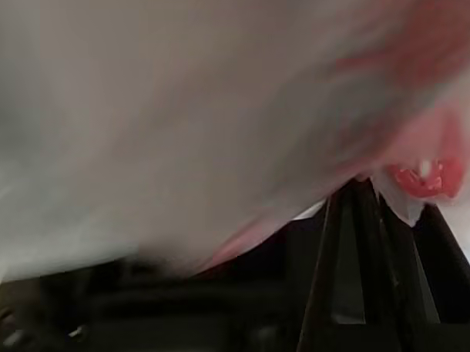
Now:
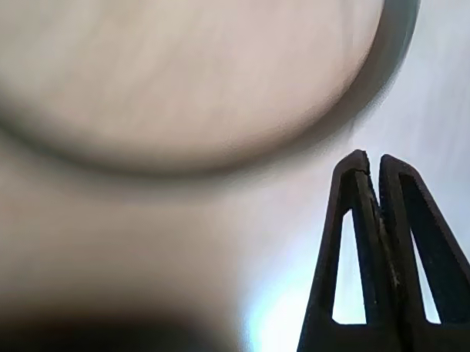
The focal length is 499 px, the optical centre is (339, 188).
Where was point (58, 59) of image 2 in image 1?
out of view
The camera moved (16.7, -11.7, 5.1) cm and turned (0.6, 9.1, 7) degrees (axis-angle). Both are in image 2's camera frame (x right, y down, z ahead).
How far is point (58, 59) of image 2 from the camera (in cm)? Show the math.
Same point in image 1: out of view, so can't triangulate
Estimated depth ≈ 26.8 cm
